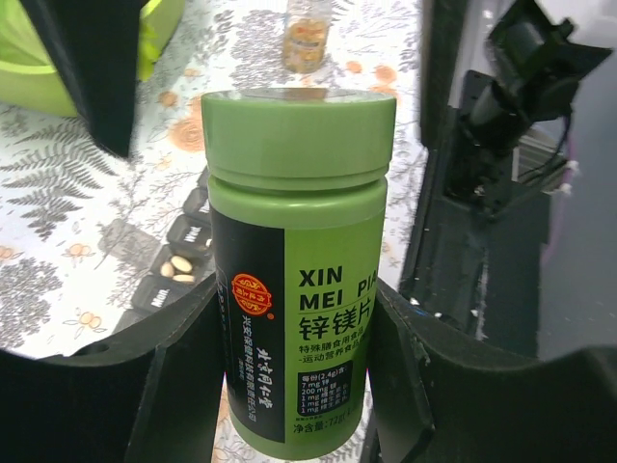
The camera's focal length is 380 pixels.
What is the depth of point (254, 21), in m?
0.469
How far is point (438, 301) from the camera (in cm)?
33.8
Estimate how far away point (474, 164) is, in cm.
40.3
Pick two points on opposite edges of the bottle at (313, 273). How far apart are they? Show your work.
Actual size ≈ 4.4 cm
Endpoints: (216, 273), (377, 273)
Apparent size = 377 - 216 = 161 px
